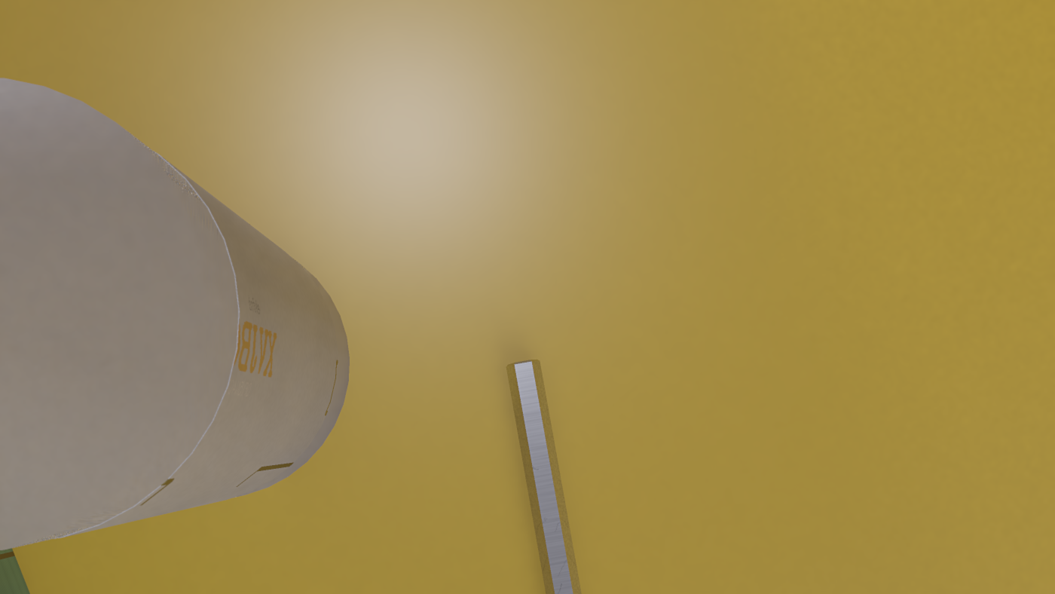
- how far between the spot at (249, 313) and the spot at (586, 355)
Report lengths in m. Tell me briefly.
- The straight-line distance between the spot at (249, 313) and the spot at (586, 355) is 0.097 m.
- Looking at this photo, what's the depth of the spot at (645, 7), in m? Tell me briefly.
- The range from the camera to the spot at (645, 7) is 0.234 m.
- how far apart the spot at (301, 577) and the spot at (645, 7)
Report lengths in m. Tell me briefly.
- The spot at (645, 7) lies at a distance from the spot at (301, 577) of about 0.135 m.
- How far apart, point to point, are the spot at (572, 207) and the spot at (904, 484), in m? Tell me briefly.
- distance from the spot at (572, 207) to the spot at (904, 484) is roughly 0.087 m
